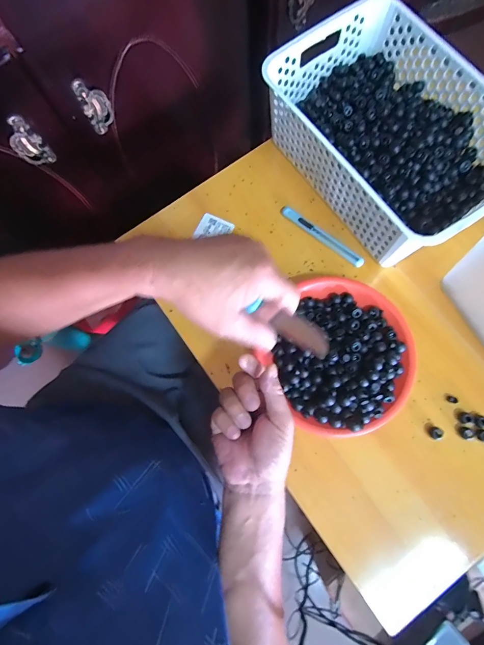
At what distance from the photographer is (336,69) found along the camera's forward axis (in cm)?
49.0

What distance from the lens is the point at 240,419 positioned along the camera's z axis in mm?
340

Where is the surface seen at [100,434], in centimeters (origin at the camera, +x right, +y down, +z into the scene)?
(-15.4, 12.1, 36.5)

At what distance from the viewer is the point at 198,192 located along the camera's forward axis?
19.79 inches

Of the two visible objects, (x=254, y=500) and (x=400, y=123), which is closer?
(x=254, y=500)

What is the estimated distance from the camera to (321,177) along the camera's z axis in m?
0.456

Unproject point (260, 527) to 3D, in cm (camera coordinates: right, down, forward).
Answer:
(1.8, 19.3, 31.7)

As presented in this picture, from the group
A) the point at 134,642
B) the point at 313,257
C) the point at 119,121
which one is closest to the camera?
the point at 134,642

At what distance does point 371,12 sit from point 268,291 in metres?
0.448

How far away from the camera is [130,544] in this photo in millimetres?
262

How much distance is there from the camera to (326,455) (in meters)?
0.417

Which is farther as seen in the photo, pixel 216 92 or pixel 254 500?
pixel 216 92

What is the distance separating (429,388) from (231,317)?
1.000 ft

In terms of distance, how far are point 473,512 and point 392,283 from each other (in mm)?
296

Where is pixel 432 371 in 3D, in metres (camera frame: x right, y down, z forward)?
(0.248, 0.064, 0.436)

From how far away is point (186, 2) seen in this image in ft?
1.607

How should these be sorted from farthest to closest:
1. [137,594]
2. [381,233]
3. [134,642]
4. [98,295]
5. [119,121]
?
[119,121] > [381,233] > [98,295] > [137,594] > [134,642]

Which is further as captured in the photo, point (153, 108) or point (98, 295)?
point (153, 108)

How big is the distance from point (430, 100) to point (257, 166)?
247mm

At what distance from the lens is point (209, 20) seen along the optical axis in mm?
523

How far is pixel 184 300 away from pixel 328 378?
22.2cm

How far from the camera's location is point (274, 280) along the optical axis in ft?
0.897

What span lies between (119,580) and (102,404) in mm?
237
